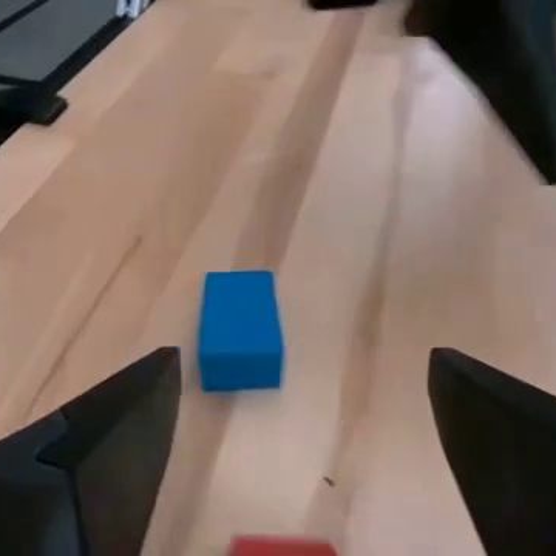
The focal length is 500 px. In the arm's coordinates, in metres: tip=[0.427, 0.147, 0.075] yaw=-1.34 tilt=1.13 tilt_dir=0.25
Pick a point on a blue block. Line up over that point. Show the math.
Blue block: pixel (241, 328)
Going straight down, the gripper lands at: (304, 496)
Gap right in the picture: about -0.020 m
Gap up in the picture: about 0.052 m
Picture right, in the arm's axes = (cos(yaw), sin(yaw)) = (cos(-1.34), sin(-1.34)) = (0.229, -0.973)
Picture up, in the arm's axes = (-sin(yaw), cos(yaw)) = (0.973, 0.229)
Move = gap right * picture right + gap up * picture up = -0.020 * (0.229, -0.973) + 0.052 * (0.973, 0.229) = (0.046, 0.031) m
New position = tip + move = (0.427, 0.147) + (0.046, 0.031) = (0.473, 0.178) m
Length of the move = sqrt(0.046^2 + 0.031^2) = 0.055 m
Lined up to begin with (within 0.02 m)? 0.055 >= 0.02, so no
